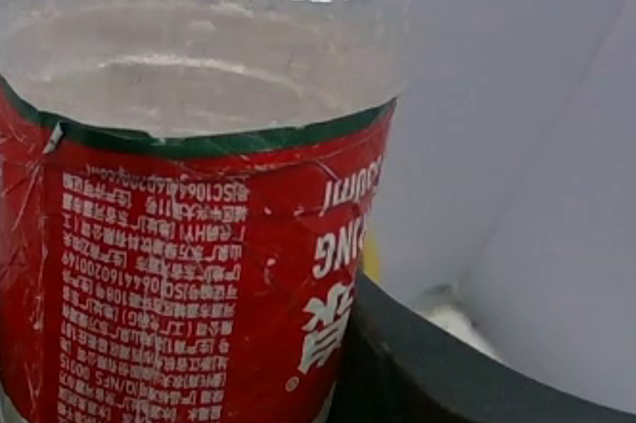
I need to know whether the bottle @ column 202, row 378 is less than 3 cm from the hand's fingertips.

No.

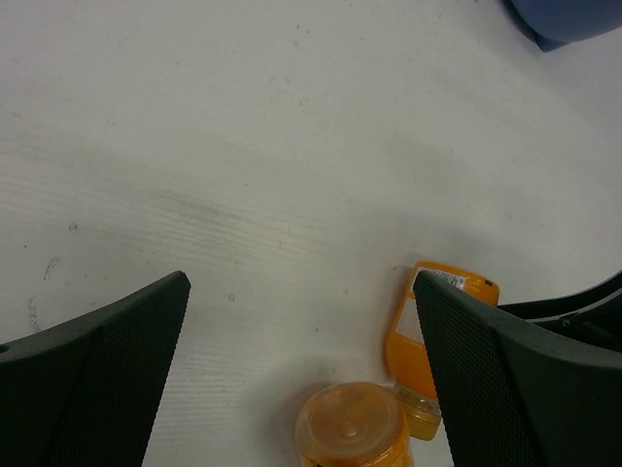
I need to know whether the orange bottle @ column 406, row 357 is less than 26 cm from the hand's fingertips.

Yes.

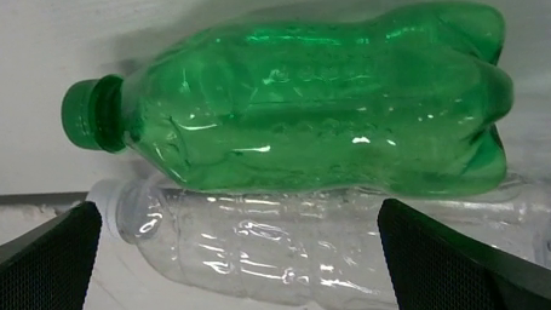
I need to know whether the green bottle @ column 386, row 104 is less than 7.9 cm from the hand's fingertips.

Yes.

